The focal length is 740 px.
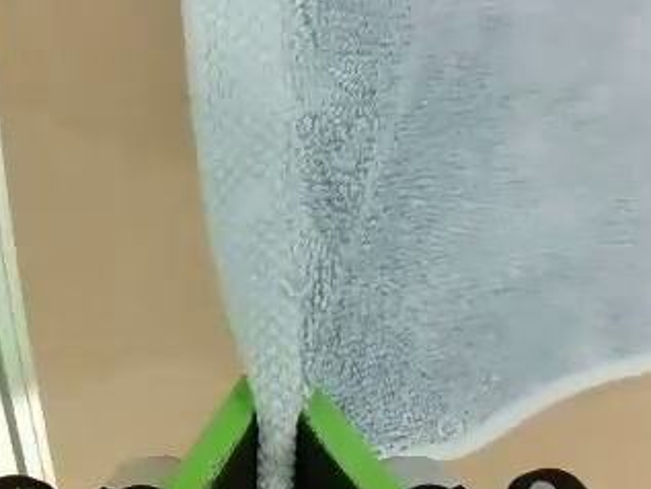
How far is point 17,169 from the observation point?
0.762 ft

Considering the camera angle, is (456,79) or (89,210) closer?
(456,79)

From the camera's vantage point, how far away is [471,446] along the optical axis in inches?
9.80

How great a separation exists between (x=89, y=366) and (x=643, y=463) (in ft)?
0.737

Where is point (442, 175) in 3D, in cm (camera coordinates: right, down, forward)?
(3.4, -2.0, 21.3)

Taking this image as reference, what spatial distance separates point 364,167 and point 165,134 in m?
0.067

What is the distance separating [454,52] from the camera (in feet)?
0.661

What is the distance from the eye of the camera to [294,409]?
0.457 ft

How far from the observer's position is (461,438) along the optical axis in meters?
0.242

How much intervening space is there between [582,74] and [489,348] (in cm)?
8.9

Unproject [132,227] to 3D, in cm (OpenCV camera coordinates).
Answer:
(-6.4, -0.6, 24.1)

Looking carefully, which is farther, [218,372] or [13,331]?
[13,331]

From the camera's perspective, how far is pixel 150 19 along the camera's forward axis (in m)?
0.215

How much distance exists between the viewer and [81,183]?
23.5 centimetres

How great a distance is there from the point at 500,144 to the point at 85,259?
141 mm

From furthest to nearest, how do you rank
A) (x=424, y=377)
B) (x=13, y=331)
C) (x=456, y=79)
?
1. (x=13, y=331)
2. (x=424, y=377)
3. (x=456, y=79)

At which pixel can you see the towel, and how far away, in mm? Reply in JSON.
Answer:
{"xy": [537, 31], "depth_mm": 203}

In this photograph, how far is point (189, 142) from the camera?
230mm
